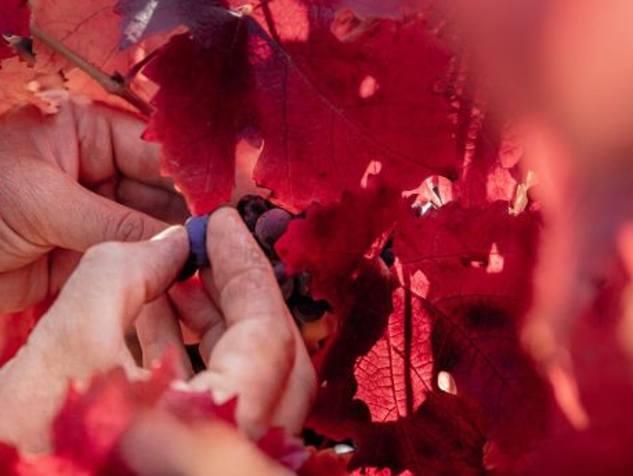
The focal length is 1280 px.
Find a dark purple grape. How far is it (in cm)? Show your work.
Position in the image: (195, 246)
Opposite edges: (190, 277), (199, 216)
Size in the image = √((199 - 190)² + (277 - 216)²) = 62 px
Physical size ≈ 1.7 cm
Distance = focal length · physical size / size in the image = 1280 · 1.7 / 62 = 35.1 cm
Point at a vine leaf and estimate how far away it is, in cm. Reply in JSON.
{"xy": [436, 359], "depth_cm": 34.5}
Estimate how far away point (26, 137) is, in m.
0.443
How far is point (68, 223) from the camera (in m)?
0.423
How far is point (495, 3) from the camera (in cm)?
34.7
